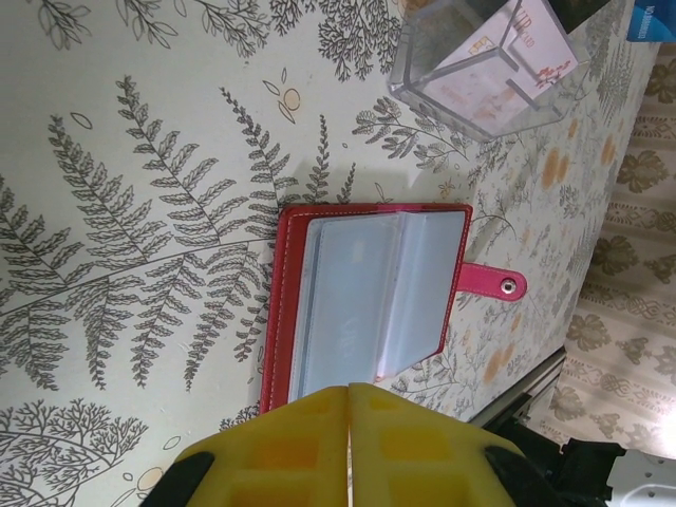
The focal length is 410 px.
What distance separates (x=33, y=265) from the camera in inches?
4.00

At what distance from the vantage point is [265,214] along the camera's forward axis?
15.1 cm

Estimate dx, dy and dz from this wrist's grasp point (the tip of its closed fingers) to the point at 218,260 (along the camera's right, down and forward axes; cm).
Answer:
(-4.4, -3.2, 4.8)

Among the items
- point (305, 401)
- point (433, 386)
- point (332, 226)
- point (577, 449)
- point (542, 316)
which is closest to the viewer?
point (305, 401)

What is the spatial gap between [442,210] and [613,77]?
0.37m

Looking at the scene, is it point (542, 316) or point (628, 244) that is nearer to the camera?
point (542, 316)

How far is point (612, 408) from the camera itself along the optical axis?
2.301 ft

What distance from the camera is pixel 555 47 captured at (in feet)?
0.64

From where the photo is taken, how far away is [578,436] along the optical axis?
737 millimetres

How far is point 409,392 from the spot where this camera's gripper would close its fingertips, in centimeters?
21.0

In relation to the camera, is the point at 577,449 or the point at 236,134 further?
the point at 577,449

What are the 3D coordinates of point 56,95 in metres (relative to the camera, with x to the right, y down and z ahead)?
(-0.067, -0.037, 0.096)

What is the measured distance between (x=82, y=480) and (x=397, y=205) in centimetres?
16.5

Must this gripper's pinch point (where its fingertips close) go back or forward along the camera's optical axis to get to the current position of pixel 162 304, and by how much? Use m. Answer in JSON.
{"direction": "forward", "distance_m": 0.037}

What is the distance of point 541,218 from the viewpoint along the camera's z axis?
0.40m

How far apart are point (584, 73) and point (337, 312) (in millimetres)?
354

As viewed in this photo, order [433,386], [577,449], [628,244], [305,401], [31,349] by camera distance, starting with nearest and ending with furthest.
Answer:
[305,401]
[31,349]
[433,386]
[577,449]
[628,244]

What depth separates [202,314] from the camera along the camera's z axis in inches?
5.62

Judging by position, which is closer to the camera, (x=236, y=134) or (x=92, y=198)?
(x=92, y=198)

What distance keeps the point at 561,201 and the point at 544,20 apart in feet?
1.00

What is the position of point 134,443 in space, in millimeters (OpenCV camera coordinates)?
(-70, 64, 137)

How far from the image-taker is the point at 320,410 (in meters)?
0.08

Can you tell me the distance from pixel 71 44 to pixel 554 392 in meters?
0.85

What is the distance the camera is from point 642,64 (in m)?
0.55

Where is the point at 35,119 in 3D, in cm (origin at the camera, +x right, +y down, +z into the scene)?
(-7.1, -3.1, 9.4)

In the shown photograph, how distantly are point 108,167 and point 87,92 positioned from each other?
19 millimetres

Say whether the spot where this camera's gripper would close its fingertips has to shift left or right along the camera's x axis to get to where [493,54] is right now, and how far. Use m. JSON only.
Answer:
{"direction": "right", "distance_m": 0.059}
